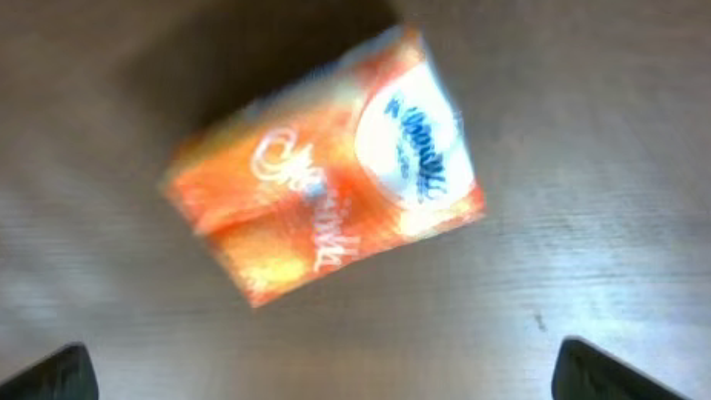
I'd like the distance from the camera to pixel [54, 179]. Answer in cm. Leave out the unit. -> 16.2
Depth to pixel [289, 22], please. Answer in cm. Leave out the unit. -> 14.0
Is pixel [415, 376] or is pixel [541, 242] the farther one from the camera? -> pixel [415, 376]
